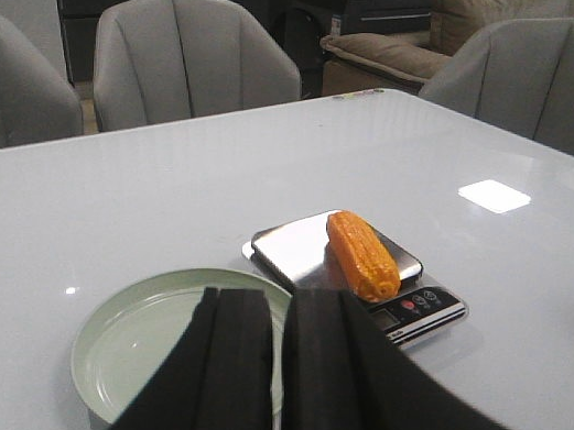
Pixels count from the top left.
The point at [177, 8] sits 49.1 inches from the camera.
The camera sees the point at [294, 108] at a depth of 41.8 inches.
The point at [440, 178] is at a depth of 31.9 inches.
